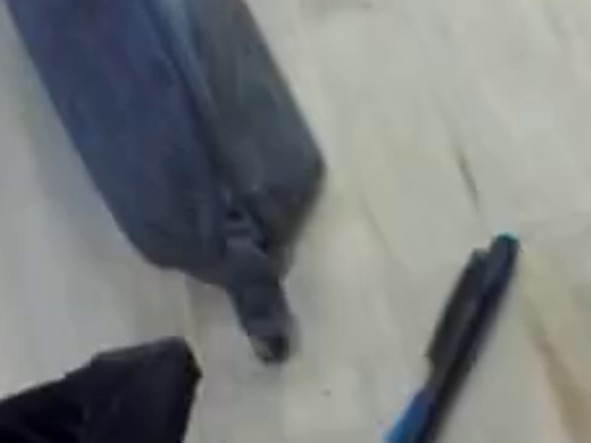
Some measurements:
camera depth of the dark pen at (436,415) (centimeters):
31.8
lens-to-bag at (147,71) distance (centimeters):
32.2
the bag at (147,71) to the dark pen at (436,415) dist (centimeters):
14.9
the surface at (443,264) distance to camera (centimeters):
35.3
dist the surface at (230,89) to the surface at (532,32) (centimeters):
14.8
